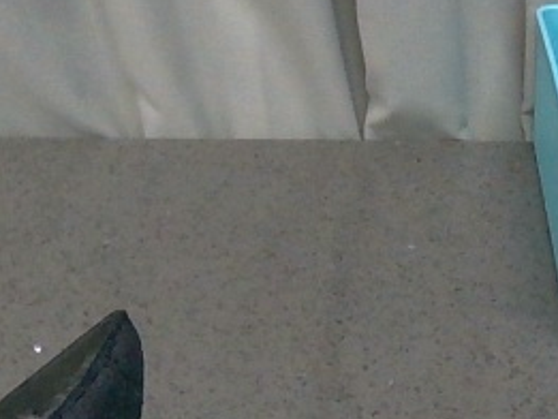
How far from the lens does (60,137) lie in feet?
2.15

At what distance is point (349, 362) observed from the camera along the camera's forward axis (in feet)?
1.49

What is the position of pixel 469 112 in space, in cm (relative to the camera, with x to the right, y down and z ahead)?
(14.1, -7.2, 61.8)

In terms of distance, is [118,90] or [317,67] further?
[118,90]

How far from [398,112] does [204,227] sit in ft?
0.52

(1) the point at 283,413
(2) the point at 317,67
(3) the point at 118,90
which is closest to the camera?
(1) the point at 283,413

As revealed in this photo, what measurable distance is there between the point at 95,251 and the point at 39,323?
65mm

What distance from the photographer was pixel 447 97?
1.958ft

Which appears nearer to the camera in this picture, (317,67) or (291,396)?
(291,396)

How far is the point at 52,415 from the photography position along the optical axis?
0.271 feet

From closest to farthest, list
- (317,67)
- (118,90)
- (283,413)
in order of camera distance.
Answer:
(283,413)
(317,67)
(118,90)

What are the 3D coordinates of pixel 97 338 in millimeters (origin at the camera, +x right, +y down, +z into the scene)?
(-19, 13, 94)

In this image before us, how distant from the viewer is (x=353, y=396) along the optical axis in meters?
0.43

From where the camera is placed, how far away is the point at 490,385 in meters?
0.43

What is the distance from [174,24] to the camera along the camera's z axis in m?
0.60

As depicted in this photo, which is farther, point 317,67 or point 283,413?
point 317,67

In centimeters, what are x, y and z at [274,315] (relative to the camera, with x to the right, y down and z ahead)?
(-0.1, 5.9, 48.6)

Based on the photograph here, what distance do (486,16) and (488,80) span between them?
5.0 centimetres

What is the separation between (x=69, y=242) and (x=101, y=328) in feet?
1.53

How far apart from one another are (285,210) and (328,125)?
9.1 centimetres

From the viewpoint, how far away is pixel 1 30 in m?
0.60

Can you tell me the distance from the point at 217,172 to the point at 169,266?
0.10 metres

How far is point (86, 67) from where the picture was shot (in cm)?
62.4
